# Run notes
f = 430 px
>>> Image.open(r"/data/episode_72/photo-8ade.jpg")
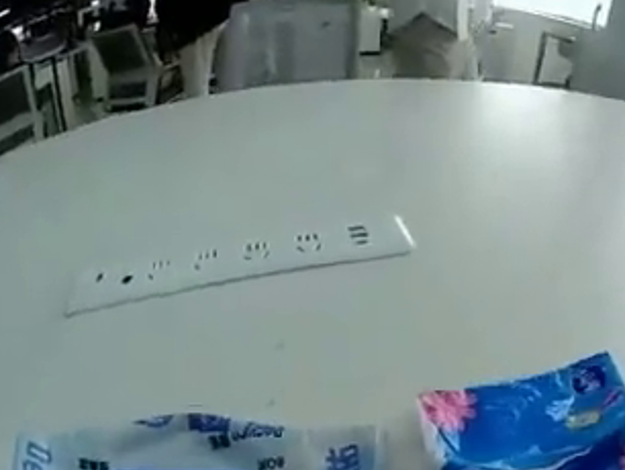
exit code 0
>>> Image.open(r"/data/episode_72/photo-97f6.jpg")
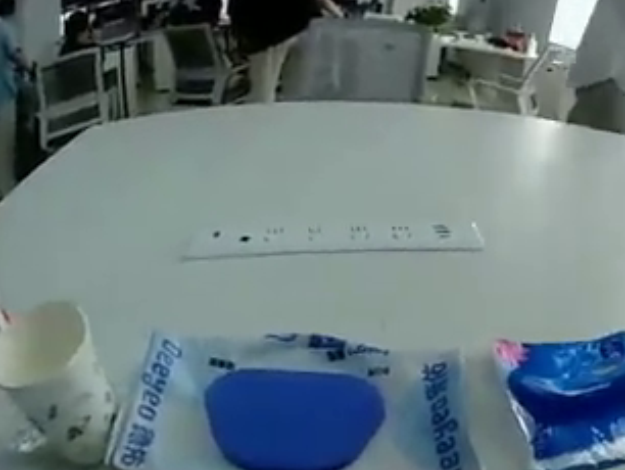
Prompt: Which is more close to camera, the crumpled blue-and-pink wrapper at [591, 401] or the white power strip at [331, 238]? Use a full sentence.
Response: Checking the crumpled blue-and-pink wrapper at [591, 401] against the white power strip at [331, 238], the one with less depth is the crumpled blue-and-pink wrapper.

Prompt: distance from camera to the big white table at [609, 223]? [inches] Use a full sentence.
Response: Seen from the camera, the big white table at [609, 223] lies at a depth of 17.9 in.

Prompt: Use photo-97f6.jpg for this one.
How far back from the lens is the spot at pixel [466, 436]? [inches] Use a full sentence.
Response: Judging by eye, the spot at pixel [466, 436] is 7.6 in from the camera.

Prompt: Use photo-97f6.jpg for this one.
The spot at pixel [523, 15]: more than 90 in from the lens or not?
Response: Yes

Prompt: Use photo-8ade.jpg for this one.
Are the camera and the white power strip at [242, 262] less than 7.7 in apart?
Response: No

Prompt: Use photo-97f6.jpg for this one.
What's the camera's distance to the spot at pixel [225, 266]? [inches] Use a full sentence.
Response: Relative to the camera, the spot at pixel [225, 266] sits at a depth of 15.4 in.

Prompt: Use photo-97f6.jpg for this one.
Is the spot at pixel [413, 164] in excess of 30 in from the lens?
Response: No

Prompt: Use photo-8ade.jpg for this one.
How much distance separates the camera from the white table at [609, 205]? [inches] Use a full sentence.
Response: Judging by eye, the white table at [609, 205] is 15.3 in from the camera.

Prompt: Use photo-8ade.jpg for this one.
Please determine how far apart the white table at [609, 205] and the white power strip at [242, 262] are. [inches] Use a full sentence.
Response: The Euclidean distance from the white table at [609, 205] to the white power strip at [242, 262] measures 15.0 in.

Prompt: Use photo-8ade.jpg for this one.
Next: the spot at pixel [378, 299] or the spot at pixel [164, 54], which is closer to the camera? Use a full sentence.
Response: The spot at pixel [378, 299] and the spot at pixel [164, 54] differ in depth, and the closer of them is the spot at pixel [378, 299].

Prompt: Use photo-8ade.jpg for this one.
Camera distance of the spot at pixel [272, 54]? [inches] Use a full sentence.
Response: From the lens, the spot at pixel [272, 54] is about 53.7 in away.

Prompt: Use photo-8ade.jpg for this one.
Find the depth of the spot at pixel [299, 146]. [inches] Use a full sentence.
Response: The distance from the camera to the spot at pixel [299, 146] is 21.1 in.

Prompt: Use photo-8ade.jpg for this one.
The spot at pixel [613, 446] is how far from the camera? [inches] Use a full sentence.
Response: Judging by eye, the spot at pixel [613, 446] is 5.9 in from the camera.

